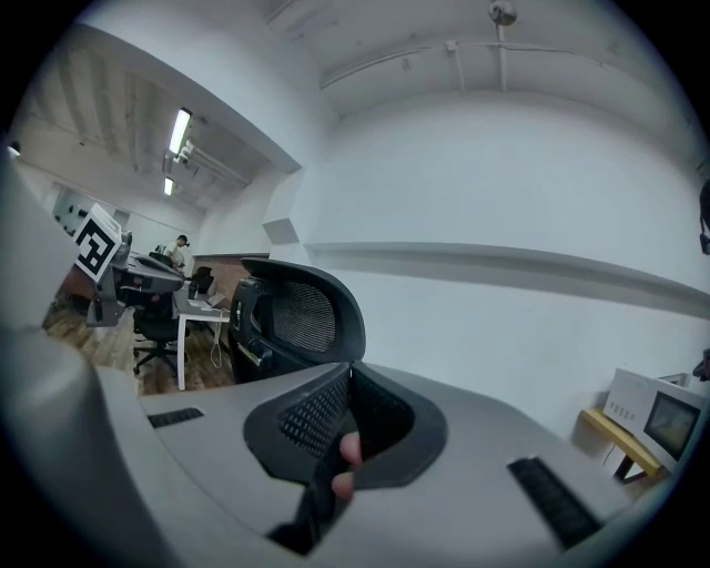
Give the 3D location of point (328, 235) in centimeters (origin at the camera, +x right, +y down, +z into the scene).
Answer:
(-19.5, -33.7, 116.2)

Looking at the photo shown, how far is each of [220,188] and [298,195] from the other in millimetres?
3690

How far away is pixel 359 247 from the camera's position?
111.0 cm

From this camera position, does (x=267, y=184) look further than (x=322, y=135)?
Yes

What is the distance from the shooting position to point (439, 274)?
35.36 inches

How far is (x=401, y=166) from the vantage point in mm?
974

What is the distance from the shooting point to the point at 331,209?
3.935 feet

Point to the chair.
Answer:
(294, 316)

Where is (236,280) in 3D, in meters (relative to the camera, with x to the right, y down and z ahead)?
(-1.718, -0.040, 2.115)

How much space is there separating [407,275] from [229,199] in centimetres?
401.6

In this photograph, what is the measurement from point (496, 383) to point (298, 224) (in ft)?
5.347

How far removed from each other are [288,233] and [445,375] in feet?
4.737

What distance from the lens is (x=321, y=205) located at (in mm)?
1258

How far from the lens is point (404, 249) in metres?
0.970

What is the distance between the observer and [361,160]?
1155 mm

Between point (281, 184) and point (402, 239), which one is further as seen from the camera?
point (281, 184)

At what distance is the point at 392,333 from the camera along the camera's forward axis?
96.4cm
